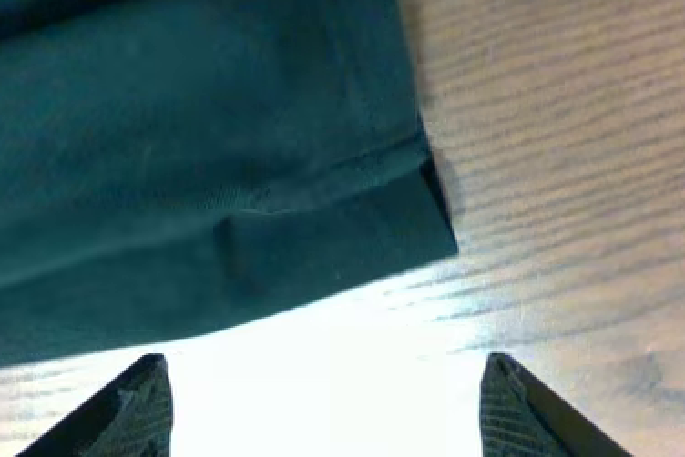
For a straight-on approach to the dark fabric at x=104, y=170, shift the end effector 2.6 in left and 0.1 in up.
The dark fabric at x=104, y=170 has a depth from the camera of 6.8 in.
